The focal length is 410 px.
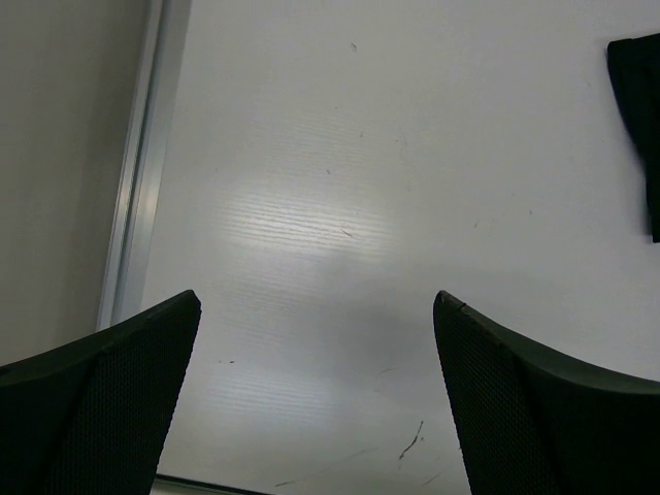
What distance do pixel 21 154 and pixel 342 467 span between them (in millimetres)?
362

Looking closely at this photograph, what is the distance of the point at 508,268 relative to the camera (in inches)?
14.12

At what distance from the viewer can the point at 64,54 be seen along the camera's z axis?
12.57 inches

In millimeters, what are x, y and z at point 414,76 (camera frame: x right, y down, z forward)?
(75, -157, 362)

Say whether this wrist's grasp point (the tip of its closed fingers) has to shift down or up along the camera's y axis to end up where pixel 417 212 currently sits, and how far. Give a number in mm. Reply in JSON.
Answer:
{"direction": "up", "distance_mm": 51}

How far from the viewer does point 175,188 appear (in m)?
0.366

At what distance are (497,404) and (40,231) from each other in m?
0.362

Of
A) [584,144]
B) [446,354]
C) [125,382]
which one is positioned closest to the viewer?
[125,382]

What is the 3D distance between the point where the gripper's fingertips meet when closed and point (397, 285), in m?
0.222

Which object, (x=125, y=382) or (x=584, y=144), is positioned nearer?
(x=125, y=382)

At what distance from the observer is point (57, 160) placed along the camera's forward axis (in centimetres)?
32.9

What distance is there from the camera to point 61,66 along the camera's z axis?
317mm

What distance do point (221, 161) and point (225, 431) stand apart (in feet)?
0.801

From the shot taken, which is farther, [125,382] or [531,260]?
[531,260]

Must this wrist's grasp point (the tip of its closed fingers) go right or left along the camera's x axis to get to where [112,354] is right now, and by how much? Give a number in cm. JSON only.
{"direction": "left", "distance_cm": 4.3}

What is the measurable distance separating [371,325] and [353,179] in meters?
0.131

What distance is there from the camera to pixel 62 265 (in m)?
0.355

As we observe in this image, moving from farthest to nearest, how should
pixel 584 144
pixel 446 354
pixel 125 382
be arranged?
pixel 584 144 > pixel 446 354 > pixel 125 382

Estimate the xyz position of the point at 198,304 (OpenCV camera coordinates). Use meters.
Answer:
(-0.048, 0.019, 0.148)

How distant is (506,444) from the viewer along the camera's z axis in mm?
86

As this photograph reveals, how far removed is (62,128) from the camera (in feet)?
1.078

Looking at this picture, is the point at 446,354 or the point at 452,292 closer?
the point at 446,354

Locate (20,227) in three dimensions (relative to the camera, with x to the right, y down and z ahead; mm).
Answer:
(-234, -18, 303)

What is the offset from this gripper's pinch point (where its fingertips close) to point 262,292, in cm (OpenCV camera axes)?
(-5.4, 2.0, 21.4)

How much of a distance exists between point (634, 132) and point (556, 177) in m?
0.078

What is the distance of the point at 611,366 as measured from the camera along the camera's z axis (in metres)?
0.356

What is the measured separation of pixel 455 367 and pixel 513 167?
0.292 metres
